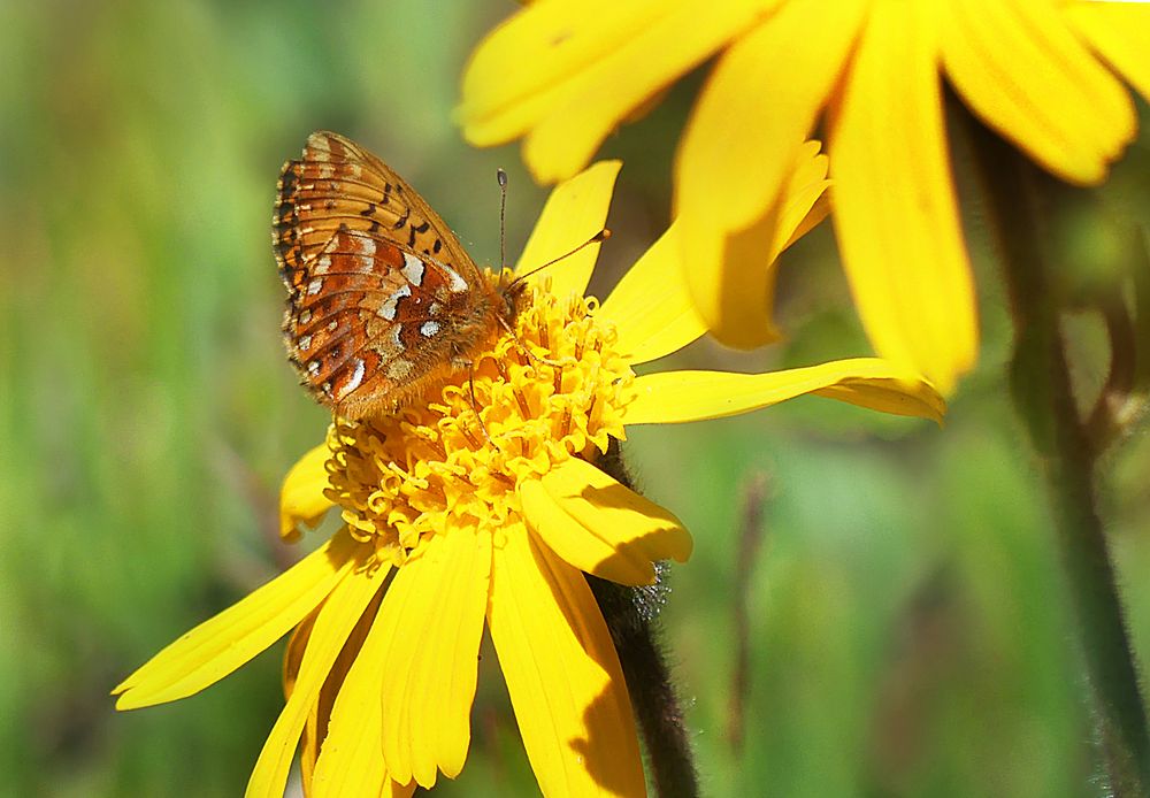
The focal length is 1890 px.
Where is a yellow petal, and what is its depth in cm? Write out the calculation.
Pixel: (782, 388)
Opposite edges: (628, 406), (929, 385)
Span in the image = √((929 - 628)² + (406 - 385)²) = 302 px
True span ≈ 1.9 cm
Distance from the camera = focal length × true span / span in the image = 1890 × 1.9 / 302 = 11.9 cm
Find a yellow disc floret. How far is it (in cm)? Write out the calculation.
Pixel: (491, 443)
Opposite edges: (346, 521), (613, 344)
Span in the image = √((613 - 346)² + (521 - 344)²) = 320 px
True span ≈ 2.2 cm
Distance from the camera = focal length × true span / span in the image = 1890 × 2.2 / 320 = 13.0 cm
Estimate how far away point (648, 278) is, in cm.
13.7
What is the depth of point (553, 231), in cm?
14.4
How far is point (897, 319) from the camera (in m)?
0.085
